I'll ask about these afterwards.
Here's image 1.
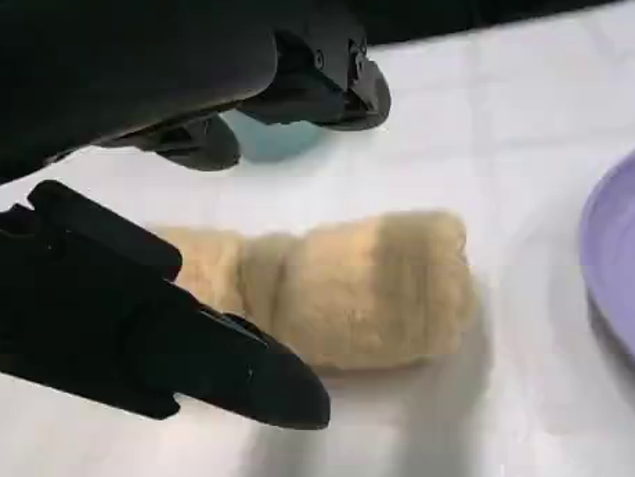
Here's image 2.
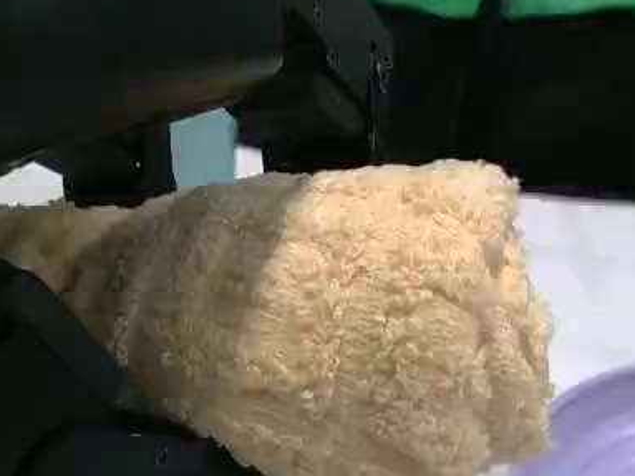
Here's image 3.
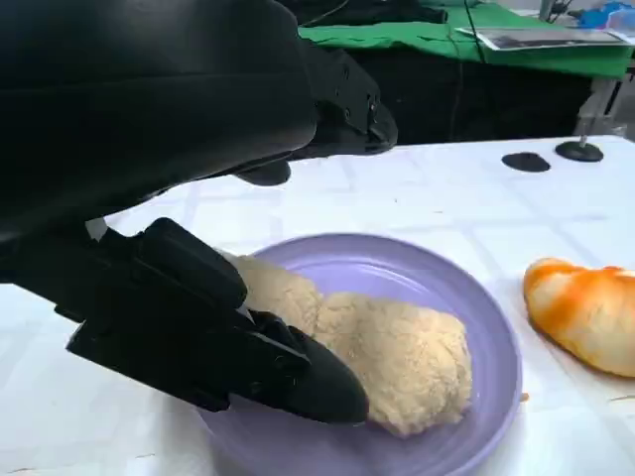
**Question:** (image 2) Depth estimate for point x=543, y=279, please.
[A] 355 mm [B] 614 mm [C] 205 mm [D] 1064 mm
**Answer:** A

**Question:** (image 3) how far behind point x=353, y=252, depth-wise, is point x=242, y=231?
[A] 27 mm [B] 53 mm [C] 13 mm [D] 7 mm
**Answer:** B

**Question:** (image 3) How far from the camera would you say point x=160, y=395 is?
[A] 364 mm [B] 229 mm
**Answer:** B

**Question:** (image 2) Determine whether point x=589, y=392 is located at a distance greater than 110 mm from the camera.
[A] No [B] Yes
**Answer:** B

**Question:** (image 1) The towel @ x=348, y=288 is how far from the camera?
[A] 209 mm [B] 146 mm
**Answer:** A

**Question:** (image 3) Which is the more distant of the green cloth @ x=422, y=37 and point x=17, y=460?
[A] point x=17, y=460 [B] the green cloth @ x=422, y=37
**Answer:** B

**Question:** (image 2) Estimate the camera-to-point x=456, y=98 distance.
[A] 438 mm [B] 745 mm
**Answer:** B

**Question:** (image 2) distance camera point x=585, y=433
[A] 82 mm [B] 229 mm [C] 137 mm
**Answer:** B

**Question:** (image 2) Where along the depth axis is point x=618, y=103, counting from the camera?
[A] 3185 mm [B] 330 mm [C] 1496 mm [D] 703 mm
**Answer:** D

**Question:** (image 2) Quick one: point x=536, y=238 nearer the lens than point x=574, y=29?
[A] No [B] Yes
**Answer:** B

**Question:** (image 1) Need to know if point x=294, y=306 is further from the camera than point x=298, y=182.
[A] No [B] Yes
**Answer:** A

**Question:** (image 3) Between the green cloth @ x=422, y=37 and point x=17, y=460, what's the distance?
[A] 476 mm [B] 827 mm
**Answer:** B

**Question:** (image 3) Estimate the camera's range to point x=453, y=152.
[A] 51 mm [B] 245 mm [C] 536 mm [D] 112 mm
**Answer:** C

